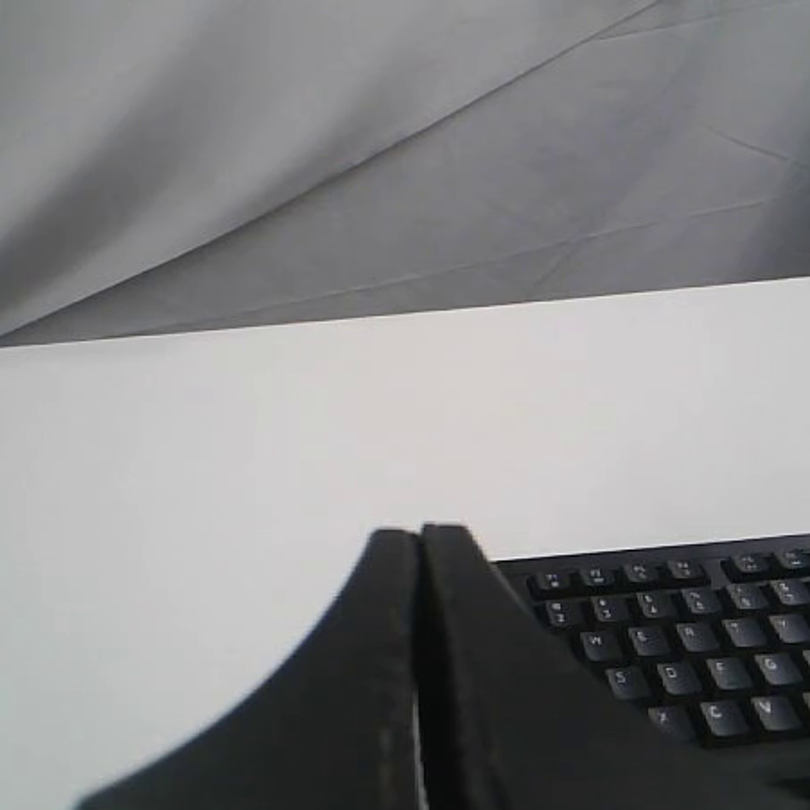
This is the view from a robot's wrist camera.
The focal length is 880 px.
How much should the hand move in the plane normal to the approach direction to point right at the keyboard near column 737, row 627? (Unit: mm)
125 millimetres right, 136 millimetres down
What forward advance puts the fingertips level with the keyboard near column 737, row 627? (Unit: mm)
191 millimetres
